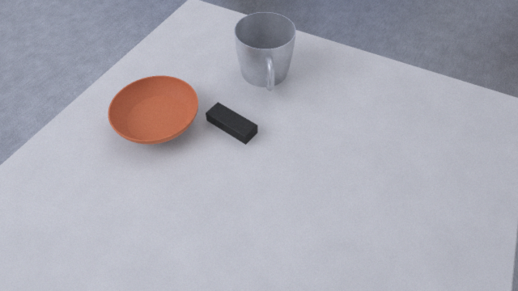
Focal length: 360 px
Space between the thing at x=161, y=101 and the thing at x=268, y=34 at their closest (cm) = 8.1
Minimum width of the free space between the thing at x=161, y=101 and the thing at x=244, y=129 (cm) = 1.2
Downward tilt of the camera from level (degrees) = 53
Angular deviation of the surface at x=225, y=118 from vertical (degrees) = 89
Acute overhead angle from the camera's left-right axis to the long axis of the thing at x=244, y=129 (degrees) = 37
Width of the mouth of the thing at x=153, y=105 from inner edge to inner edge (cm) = 11.5
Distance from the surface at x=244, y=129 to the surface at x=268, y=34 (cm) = 17.8
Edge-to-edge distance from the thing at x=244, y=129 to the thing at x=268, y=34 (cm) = 5.5
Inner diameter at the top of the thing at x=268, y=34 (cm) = 8.4
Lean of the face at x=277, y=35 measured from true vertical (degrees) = 5
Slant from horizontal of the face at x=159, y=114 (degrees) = 0
